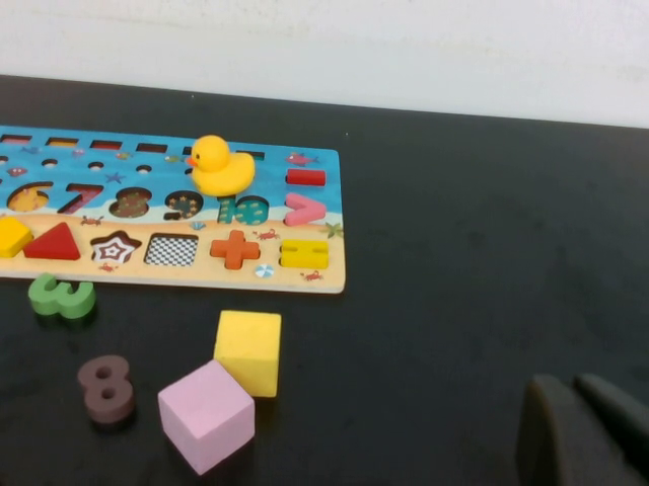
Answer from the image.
Tell me whether the board at pixel (304,278) is closer to the camera than the surface at (311,75). -> Yes.
distance camera the surface at (581,451) -> 84 millimetres.
From this vantage point, how far off is the surface at (361,47)? -> 578 millimetres.
